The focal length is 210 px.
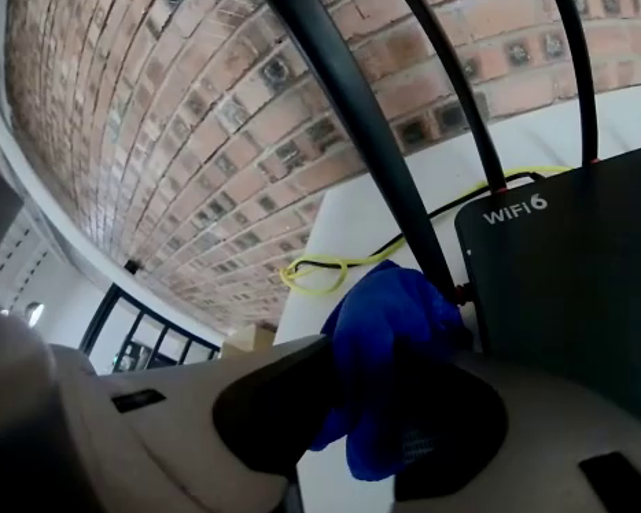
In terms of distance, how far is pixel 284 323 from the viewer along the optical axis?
0.239m

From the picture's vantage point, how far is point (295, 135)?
325mm

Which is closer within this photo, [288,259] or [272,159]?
[272,159]

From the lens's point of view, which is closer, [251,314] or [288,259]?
[288,259]

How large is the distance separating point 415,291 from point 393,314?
0.061 ft

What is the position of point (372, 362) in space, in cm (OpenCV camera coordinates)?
(2.2, 5.0, 9.0)

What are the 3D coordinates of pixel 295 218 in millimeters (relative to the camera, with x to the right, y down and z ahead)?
(-59, -88, 489)

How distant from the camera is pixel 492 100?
183 millimetres

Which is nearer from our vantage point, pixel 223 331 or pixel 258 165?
pixel 258 165

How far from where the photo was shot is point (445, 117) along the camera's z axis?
0.230m

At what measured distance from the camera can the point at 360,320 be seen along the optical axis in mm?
93

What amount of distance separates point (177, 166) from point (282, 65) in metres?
0.368

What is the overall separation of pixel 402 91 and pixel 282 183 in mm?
285

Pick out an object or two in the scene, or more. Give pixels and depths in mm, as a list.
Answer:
- bunched blue cloth (379, 332): 91 mm

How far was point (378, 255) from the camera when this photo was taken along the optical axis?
0.202 m

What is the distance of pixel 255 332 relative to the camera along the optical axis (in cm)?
111.3

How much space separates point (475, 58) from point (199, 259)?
38.84 inches

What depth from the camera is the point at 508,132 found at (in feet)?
0.581
